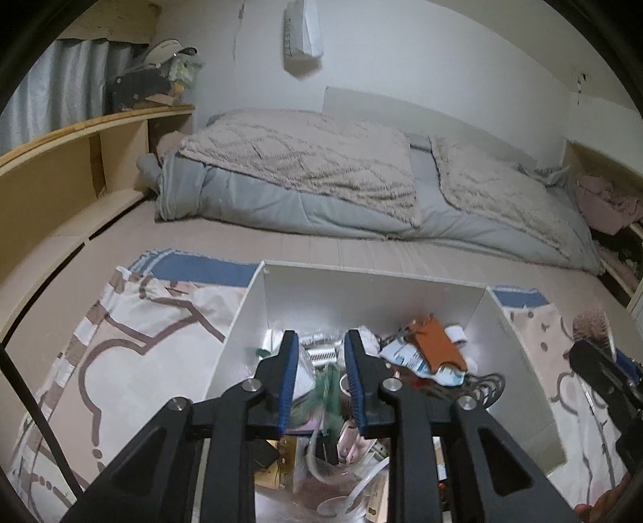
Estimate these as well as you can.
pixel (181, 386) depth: 23.8 cm
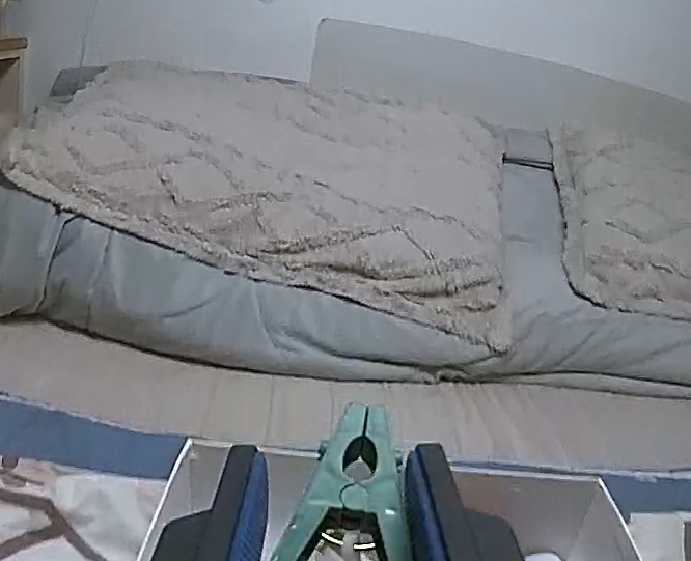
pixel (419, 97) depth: 109.8 cm
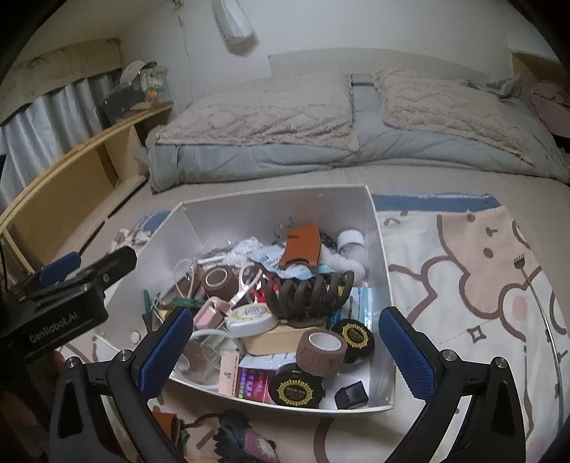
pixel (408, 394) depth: 16.5 cm
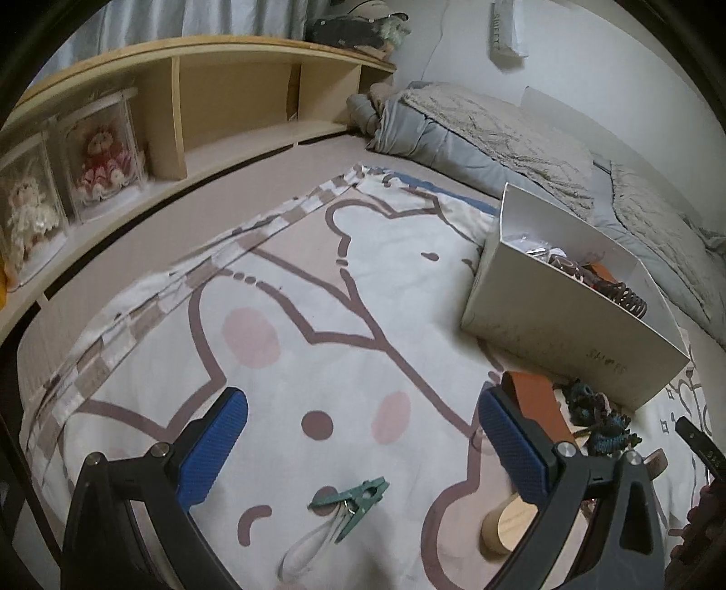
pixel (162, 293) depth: 21.6 cm
